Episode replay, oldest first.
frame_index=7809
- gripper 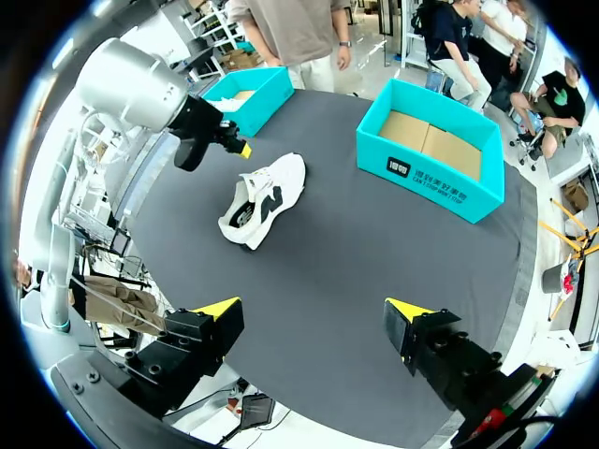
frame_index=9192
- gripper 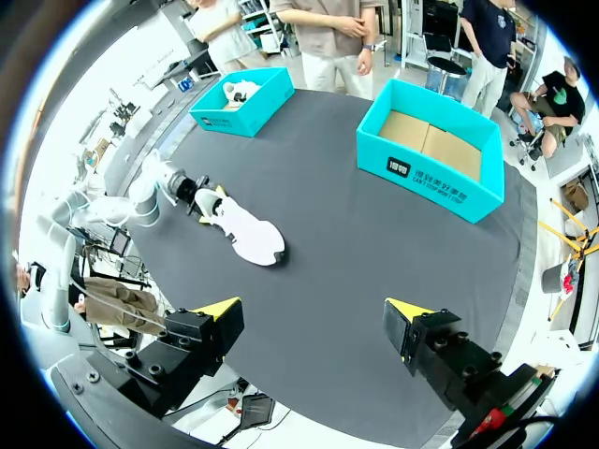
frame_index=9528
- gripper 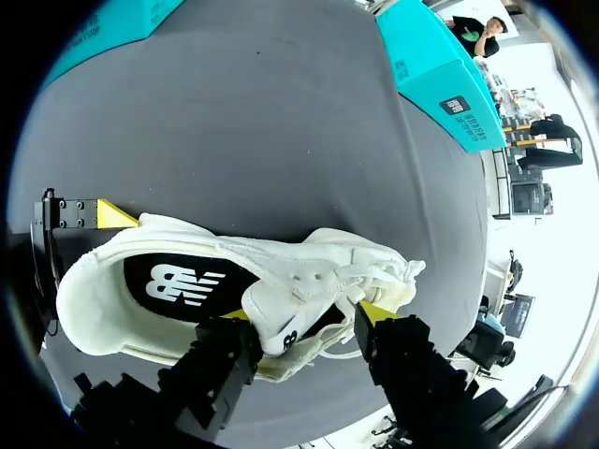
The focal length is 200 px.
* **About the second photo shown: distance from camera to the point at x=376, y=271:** 424 mm
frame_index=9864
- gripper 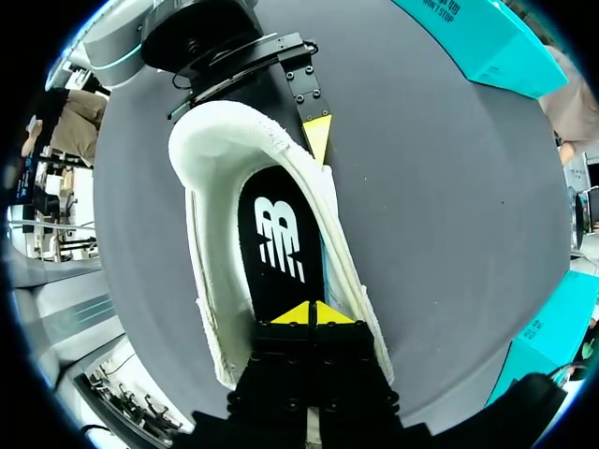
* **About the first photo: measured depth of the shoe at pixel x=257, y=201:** 436 mm
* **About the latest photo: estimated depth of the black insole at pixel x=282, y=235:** 122 mm
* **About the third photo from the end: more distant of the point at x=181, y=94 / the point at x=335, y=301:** The point at x=181, y=94
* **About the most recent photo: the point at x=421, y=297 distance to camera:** 163 mm
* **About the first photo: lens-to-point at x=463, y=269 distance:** 375 mm
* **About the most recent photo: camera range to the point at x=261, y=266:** 124 mm
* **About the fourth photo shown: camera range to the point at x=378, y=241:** 163 mm
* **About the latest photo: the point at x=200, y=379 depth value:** 185 mm
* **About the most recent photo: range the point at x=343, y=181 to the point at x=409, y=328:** 159 mm
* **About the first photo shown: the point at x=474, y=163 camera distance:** 441 mm
